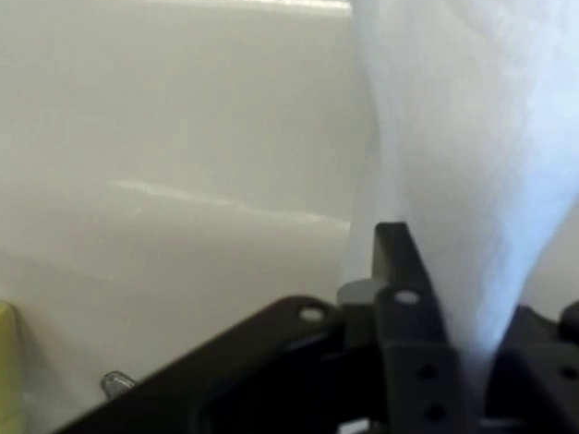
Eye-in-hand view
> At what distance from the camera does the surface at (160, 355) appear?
34.0 centimeters.
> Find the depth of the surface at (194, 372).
10.5 centimeters.
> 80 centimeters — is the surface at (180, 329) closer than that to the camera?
Yes.
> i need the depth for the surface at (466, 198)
14.6 centimeters.
